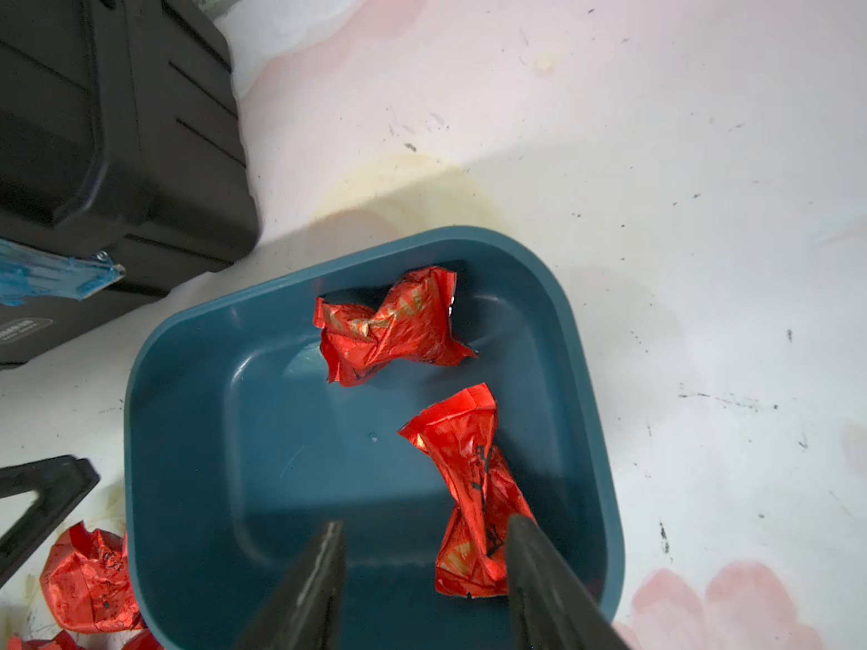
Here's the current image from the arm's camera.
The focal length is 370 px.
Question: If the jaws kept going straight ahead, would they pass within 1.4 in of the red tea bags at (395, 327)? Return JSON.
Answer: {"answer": true}

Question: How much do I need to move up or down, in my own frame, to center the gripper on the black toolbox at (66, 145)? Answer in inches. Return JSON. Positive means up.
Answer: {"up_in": 3.2}

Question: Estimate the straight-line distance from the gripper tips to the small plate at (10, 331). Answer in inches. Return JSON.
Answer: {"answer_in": 14.2}

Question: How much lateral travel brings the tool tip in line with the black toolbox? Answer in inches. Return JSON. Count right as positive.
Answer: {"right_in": -6.0}

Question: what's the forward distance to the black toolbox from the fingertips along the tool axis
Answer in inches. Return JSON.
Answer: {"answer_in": 4.4}

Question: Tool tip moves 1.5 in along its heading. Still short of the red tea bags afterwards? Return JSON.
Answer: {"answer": true}

